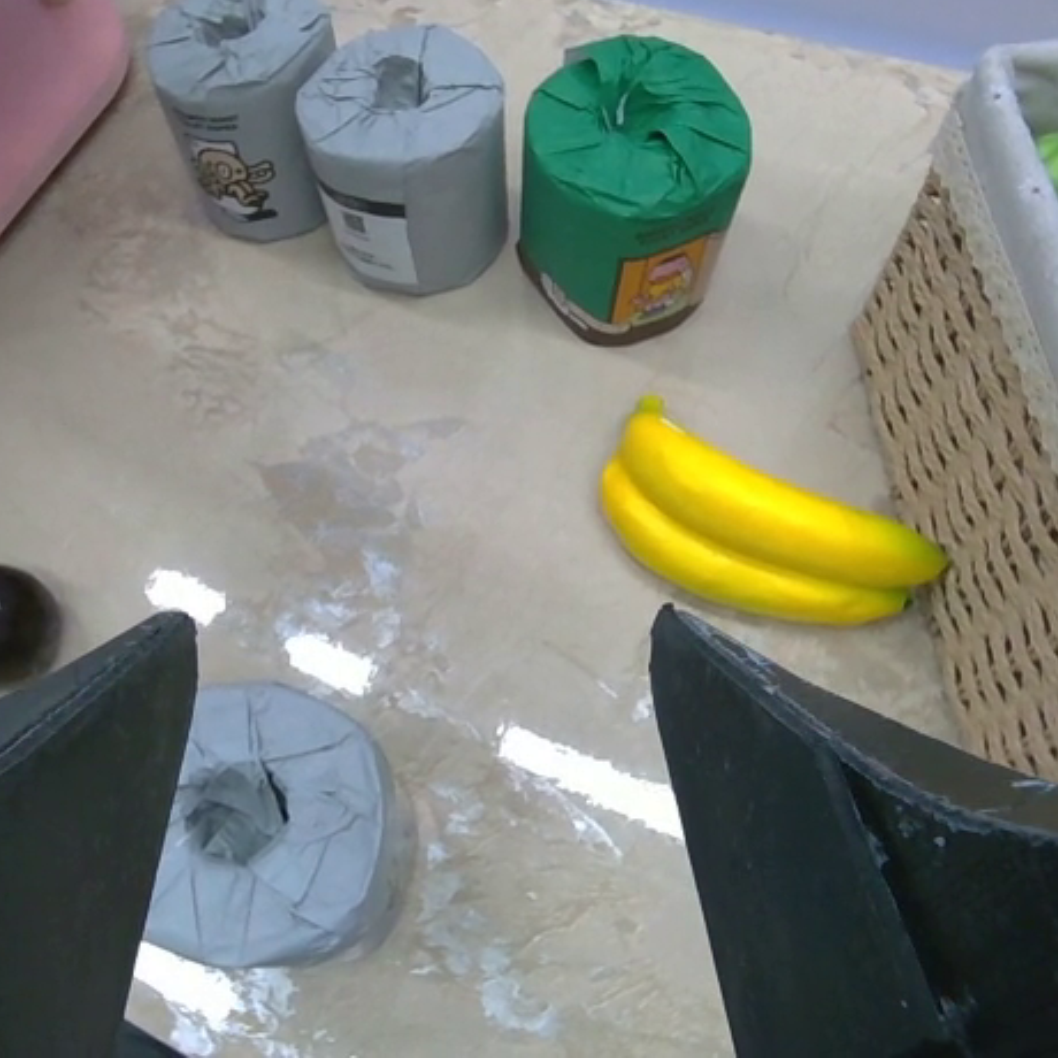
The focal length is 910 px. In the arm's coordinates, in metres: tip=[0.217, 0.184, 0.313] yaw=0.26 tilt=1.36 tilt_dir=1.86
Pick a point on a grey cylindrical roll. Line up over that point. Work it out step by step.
Grey cylindrical roll: pixel (401, 113)
Spot straight below the gripper: (501, 861)
Error right in the picture ≈ -0.033 m
Error up in the picture ≈ 0.345 m
Picture right, in the arm's axes = (cos(yaw), sin(yaw)) = (cos(0.26), sin(0.26)) = (0.966, 0.257)
Picture up, in the arm's axes = (-sin(yaw), cos(yaw)) = (-0.257, 0.966)
Move = error right × picture right + error up × picture up = -0.033 × (0.966, 0.257) + 0.345 × (-0.257, 0.966) = (-0.121, 0.325) m
New position = tip + move = (0.217, 0.184) + (-0.121, 0.325) = (0.096, 0.509) m
Distance to move = √((-0.121)² + 0.325²) = 0.347 m
Already lined up (within 0.02 m)? 0.347 ≥ 0.02, so no
